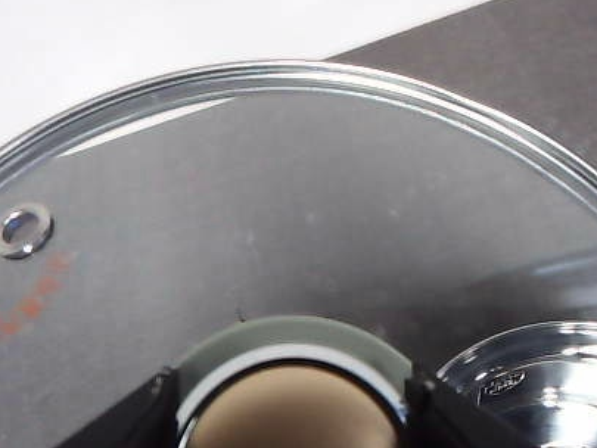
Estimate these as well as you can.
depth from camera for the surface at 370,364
Approx. 112 mm
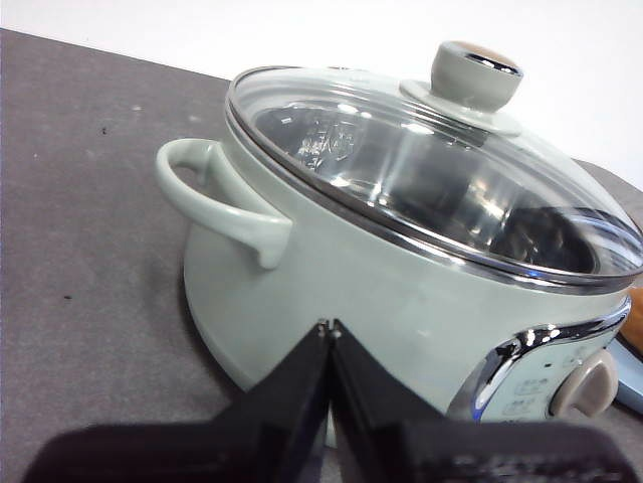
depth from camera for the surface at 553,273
Approx. 183 mm
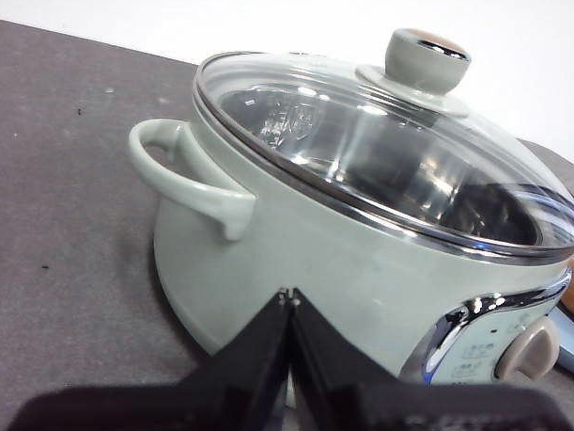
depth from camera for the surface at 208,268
Approx. 221 mm
